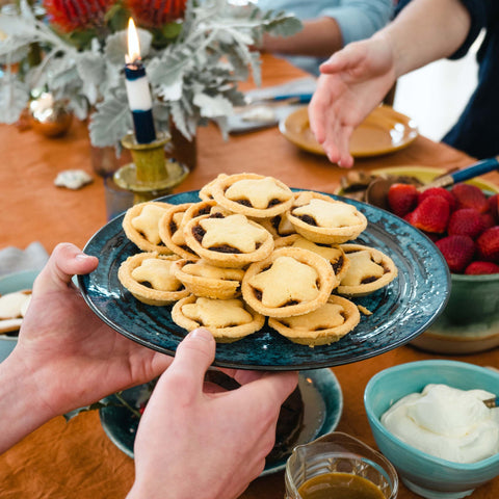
- Who is nearer to the camera, the mustard yellow plate near x=363, y=137 or the blue ceramic plate near x=268, y=345?
- I'd say the blue ceramic plate.
- Estimate the distance from the camera to the mince pie near x=217, y=317.
- It's roughly 62 centimetres from the lens.
- What's the camera's distance to the golden pastry crust near x=288, y=283?
- 63 centimetres or so.
- What is the distance between the camera and pixel x=415, y=248?
- 69 centimetres or so.
- Please tell me the depth of pixel x=445, y=423 as seen from the camera.
- Depth: 66 centimetres.
- How far away does pixel x=18, y=363 sit from the point where this was shot?
- Pixel x=18, y=363 sits about 72 centimetres away.
